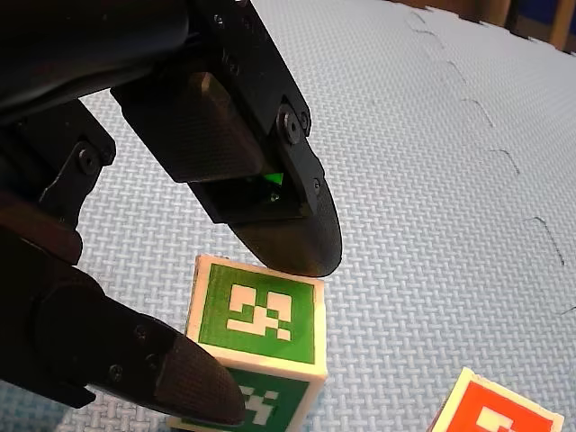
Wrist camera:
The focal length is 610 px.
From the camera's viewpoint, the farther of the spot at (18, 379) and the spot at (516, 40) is the spot at (516, 40).
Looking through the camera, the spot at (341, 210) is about nine inches away.
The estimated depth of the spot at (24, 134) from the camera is four inches.
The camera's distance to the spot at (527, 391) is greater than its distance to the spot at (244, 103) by three inches.
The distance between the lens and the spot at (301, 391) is five inches.
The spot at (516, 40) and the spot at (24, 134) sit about eighteen inches from each other.
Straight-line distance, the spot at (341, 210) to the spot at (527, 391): four inches.
